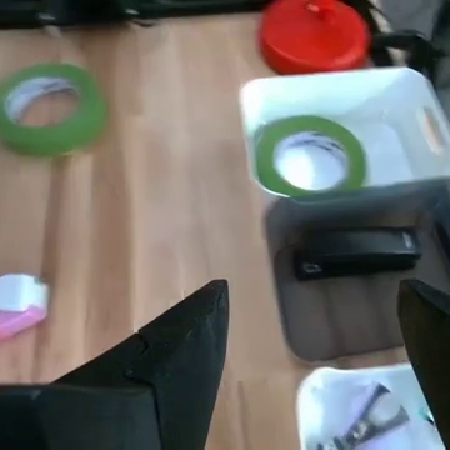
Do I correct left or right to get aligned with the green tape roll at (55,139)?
left
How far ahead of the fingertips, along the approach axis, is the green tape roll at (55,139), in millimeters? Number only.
351
